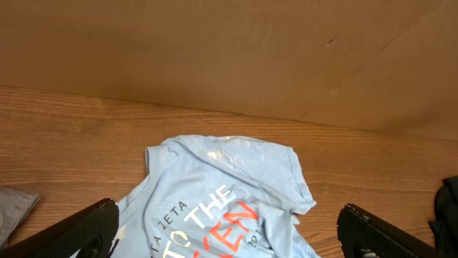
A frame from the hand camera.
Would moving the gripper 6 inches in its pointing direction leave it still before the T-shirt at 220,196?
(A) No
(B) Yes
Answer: (B)
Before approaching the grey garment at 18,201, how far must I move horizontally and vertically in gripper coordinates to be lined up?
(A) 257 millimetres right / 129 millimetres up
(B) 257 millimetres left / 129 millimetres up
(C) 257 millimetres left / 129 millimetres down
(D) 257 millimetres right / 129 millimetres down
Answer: (C)
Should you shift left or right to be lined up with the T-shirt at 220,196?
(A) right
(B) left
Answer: (B)
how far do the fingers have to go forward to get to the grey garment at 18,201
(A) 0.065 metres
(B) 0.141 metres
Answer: (B)
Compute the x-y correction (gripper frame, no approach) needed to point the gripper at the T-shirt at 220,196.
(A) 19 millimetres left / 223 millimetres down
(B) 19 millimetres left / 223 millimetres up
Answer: (A)
